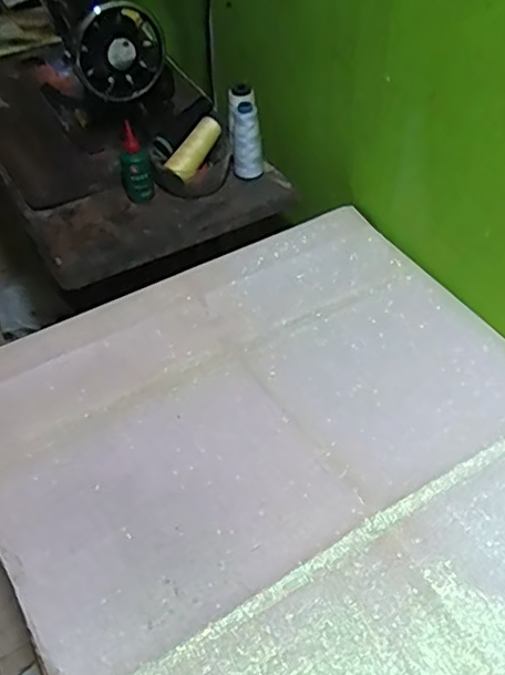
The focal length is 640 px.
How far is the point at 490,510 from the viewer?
61.3cm

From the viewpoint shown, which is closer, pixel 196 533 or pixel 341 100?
pixel 196 533

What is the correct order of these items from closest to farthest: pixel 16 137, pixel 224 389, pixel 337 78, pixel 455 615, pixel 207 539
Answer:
pixel 455 615 < pixel 207 539 < pixel 224 389 < pixel 337 78 < pixel 16 137

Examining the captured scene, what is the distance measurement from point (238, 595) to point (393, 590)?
0.466 ft

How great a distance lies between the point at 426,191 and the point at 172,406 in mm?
420

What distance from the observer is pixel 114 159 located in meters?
1.074

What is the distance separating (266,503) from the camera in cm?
63.3

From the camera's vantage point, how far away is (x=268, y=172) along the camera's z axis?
1.044 m

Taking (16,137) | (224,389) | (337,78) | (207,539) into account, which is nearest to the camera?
(207,539)

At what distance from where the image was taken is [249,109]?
0.983m

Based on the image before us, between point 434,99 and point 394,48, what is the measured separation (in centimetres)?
9.7

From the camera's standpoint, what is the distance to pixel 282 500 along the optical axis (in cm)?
63.3

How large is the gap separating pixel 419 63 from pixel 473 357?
34.7 centimetres

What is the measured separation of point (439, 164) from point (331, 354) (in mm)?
263

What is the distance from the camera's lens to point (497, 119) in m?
0.663

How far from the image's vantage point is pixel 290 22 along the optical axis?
38.23 inches

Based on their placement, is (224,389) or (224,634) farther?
(224,389)

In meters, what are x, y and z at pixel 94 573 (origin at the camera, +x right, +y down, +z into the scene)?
(-0.148, 0.222, 0.591)

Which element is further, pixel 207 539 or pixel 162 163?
pixel 162 163

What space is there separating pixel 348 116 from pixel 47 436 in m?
0.597

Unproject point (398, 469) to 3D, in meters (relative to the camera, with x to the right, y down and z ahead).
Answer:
(0.153, 0.138, 0.654)

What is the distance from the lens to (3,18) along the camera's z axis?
4.683 ft

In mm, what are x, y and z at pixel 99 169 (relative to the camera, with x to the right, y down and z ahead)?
(-257, -282, 1092)
